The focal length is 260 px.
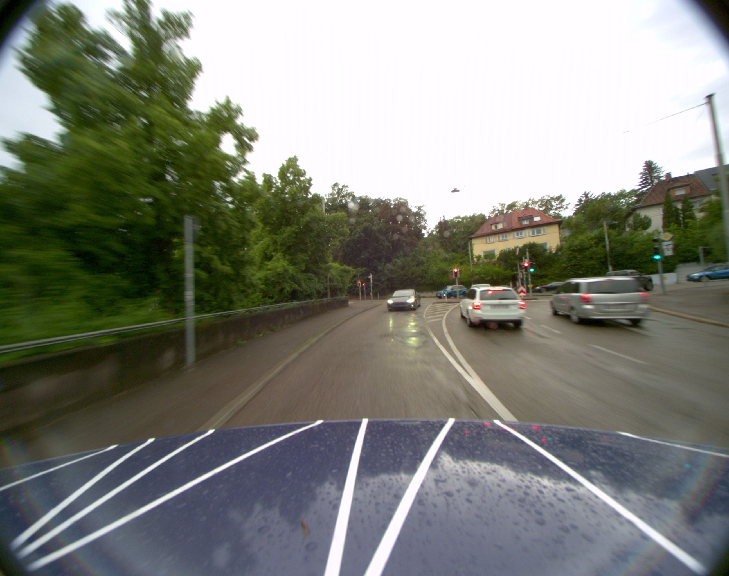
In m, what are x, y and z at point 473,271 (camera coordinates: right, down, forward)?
(18.46, -3.28, 43.97)

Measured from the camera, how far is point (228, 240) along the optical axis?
28.6 feet

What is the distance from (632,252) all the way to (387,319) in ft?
135

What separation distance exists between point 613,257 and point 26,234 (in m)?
49.6

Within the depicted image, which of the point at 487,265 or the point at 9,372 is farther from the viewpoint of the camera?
the point at 487,265

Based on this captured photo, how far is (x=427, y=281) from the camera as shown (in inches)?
1810

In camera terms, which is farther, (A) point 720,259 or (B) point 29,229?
(A) point 720,259

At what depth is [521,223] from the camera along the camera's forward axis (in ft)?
165

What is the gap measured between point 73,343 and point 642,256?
50.3 m

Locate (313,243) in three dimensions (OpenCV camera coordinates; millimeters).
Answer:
(-3563, -3167, 17261)

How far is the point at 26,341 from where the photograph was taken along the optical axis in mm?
3306

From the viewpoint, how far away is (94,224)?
443 cm

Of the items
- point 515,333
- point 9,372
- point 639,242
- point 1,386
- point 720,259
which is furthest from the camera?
point 639,242

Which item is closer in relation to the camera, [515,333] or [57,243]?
[57,243]

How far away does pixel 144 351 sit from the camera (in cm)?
431

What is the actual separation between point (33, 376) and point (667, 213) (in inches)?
2230

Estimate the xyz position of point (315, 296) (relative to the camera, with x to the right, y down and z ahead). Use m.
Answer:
(-3.70, 0.39, 18.65)

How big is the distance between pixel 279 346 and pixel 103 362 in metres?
4.24

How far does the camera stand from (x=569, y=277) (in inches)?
1485

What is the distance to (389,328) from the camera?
10.9 meters

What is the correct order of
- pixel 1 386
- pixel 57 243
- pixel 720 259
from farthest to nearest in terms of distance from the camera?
pixel 720 259
pixel 57 243
pixel 1 386

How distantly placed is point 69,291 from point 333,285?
55.2 ft

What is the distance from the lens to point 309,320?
13.8m
